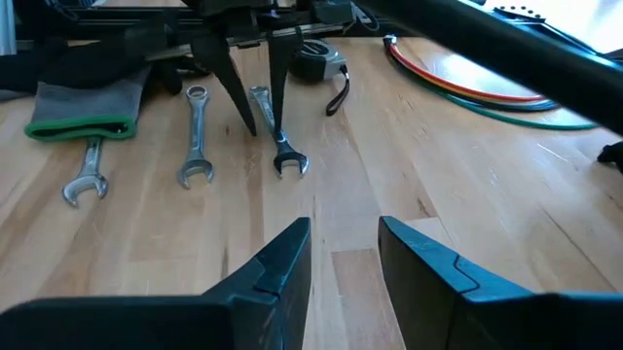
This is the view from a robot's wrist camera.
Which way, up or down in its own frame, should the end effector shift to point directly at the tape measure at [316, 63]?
up
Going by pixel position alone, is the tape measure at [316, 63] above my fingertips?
yes
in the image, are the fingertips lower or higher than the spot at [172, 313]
higher
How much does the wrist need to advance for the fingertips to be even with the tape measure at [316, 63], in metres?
0.274 metres
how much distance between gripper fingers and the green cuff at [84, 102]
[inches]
11.4 inches
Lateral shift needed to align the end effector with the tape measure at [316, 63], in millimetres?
11 millimetres to the left
